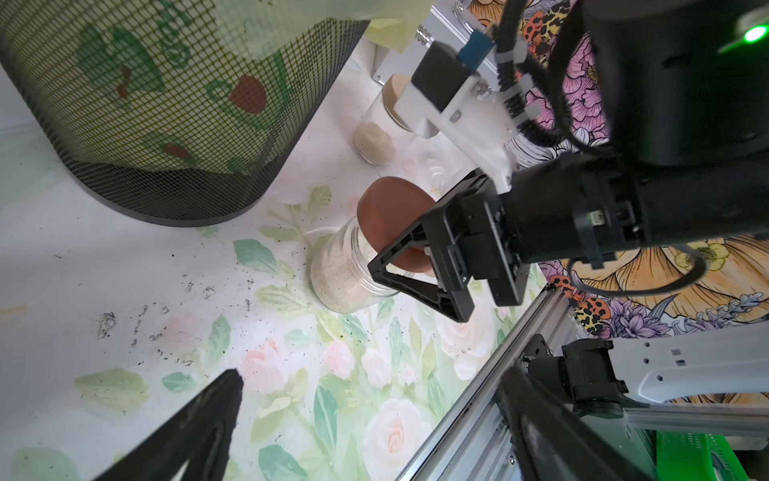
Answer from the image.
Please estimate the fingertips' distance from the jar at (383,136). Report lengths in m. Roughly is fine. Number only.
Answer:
0.36
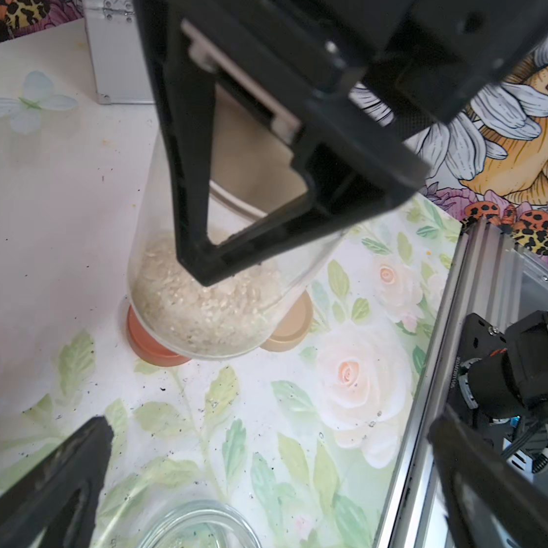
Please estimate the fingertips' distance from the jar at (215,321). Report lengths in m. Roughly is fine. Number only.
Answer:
0.08
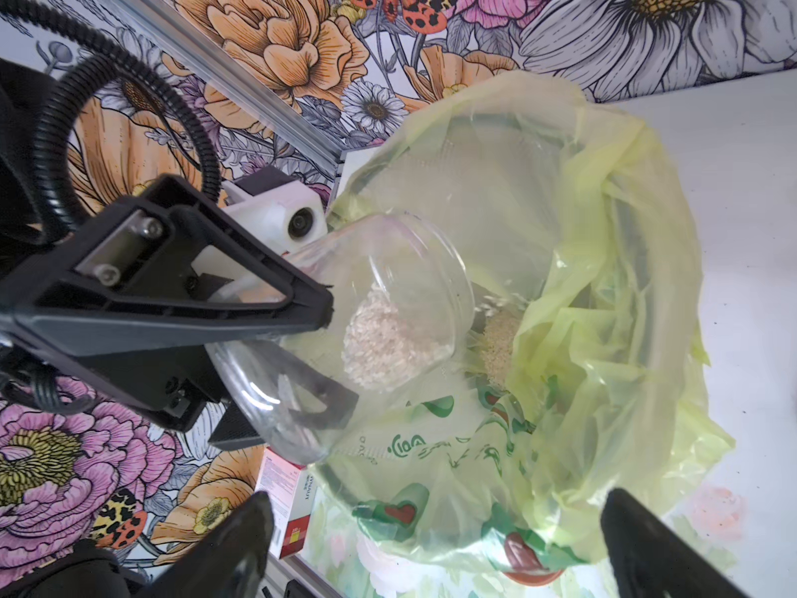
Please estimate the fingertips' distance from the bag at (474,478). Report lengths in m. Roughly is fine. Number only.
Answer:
0.08
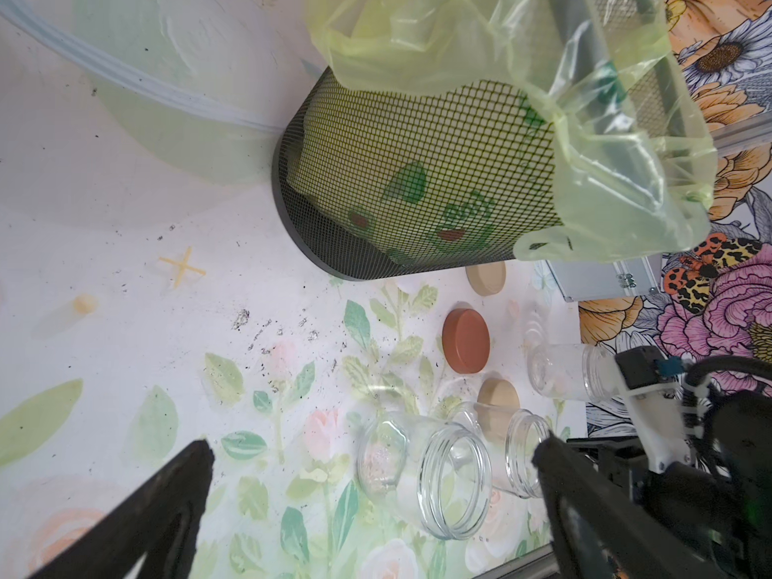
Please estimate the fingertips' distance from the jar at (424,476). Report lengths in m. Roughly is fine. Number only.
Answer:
0.21
